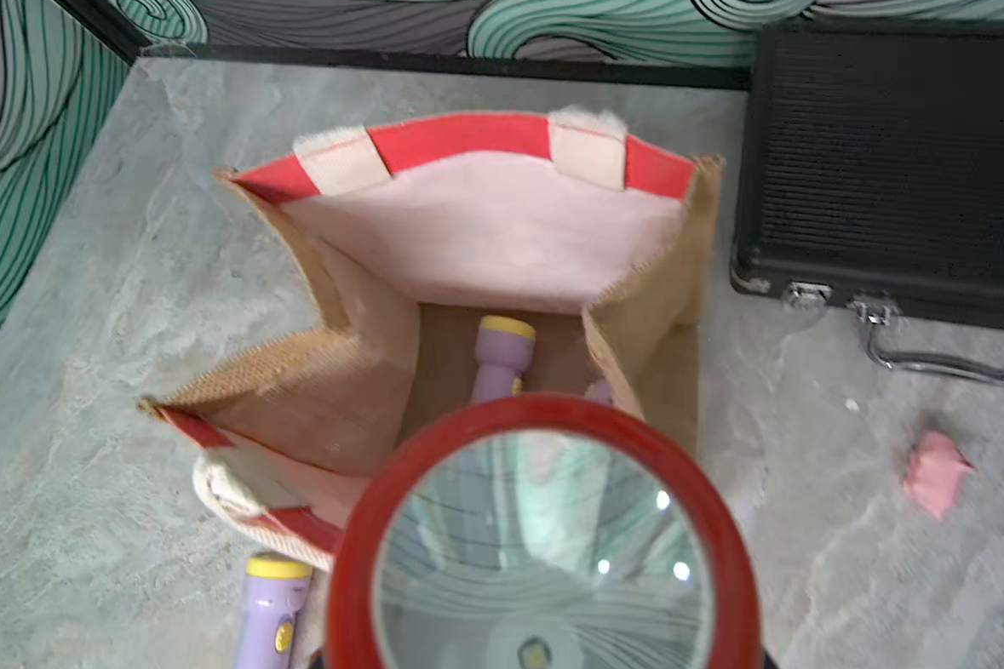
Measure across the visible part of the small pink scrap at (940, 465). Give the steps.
Real size ≈ 4.5 cm
Edge pixels: (917, 505), (954, 442)
Size in the image = √((954 − 917)² + (505 − 442)²) = 73 px
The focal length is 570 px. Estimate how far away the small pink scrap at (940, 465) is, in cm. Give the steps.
Depth = focal length × real size / size in the image = 570 × 4.5 / 73 = 35.1 cm
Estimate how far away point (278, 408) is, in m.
0.303
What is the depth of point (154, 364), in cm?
52.2
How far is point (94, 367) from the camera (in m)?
0.530
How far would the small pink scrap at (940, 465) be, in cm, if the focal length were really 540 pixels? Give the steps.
Depth = focal length × real size / size in the image = 540 × 4.5 / 73 = 33.3 cm
